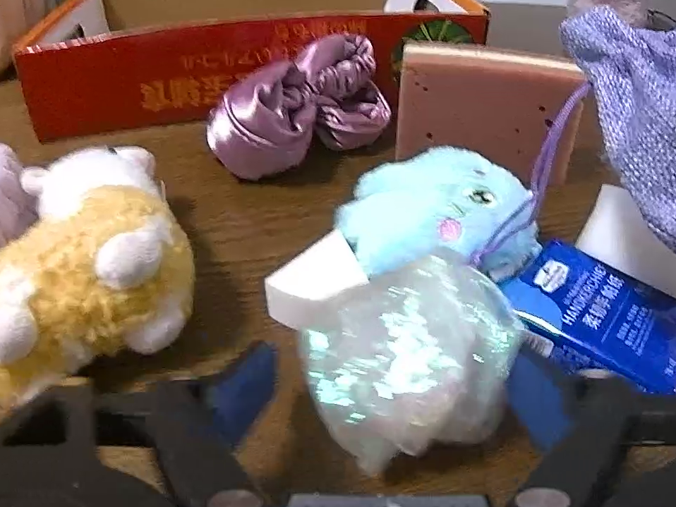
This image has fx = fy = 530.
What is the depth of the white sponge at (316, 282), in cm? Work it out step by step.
Actual size: about 4.1 cm
Opposite edges: (270, 316), (354, 256)
Apparent size = sqrt((354 - 270)^2 + (316 - 256)^2) = 103 px
Distance = focal length * actual size / apparent size = 530 * 4.1 / 103 = 21.1 cm
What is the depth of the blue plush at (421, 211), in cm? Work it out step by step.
Actual size: about 8.5 cm
Opposite edges: (339, 207), (534, 217)
Apparent size = sqrt((534 - 339)^2 + (217 - 207)^2) = 195 px
Distance = focal length * actual size / apparent size = 530 * 8.5 / 195 = 23.1 cm
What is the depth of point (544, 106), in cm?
27.1
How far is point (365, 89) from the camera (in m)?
0.33
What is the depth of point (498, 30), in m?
0.55
